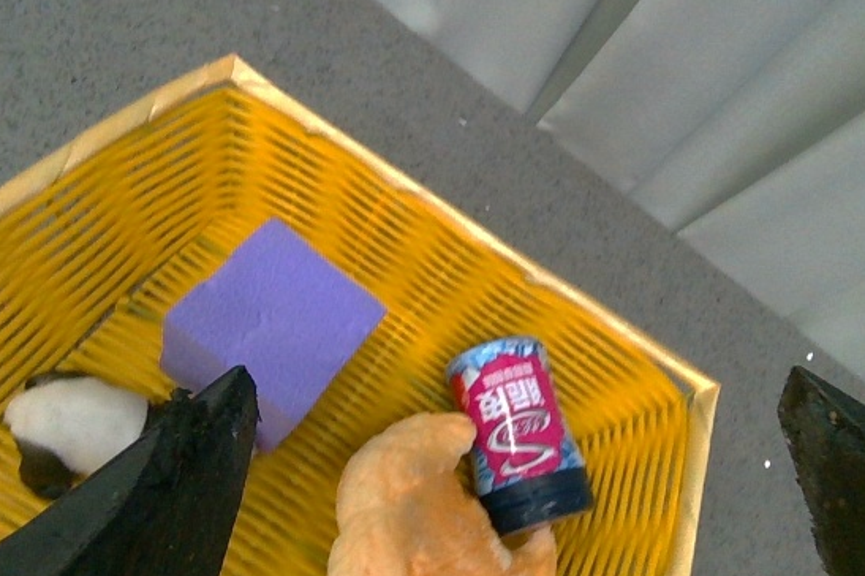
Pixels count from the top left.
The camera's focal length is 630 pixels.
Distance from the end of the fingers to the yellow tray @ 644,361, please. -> 21.4 centimetres.
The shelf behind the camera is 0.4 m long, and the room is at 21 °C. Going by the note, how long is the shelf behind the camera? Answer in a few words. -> 0.4 m
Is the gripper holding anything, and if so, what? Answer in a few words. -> Nothing, it seems
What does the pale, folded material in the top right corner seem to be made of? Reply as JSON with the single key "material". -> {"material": "fabric"}
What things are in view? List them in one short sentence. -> There is a yellow basket holding a purple block, a can-shaped container with a pink and blue label, a fuzzy orange-tan toy and a soft white-and-dark item, with dark gripper fingers at the edges.
